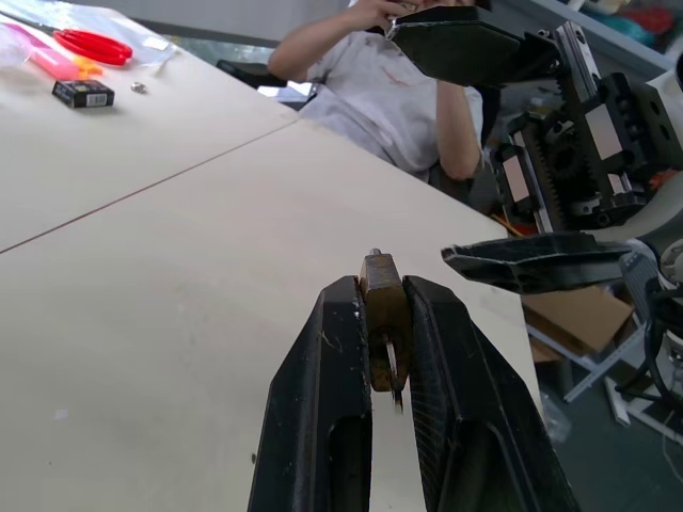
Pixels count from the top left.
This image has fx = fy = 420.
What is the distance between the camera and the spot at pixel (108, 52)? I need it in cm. 51.3 cm
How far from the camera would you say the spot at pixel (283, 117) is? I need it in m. 0.652 m
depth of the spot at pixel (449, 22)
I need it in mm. 135 mm
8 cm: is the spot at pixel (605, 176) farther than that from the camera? Yes
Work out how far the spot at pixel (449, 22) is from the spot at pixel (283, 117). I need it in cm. 55.0 cm
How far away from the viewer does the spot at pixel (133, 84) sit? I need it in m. 0.497 m
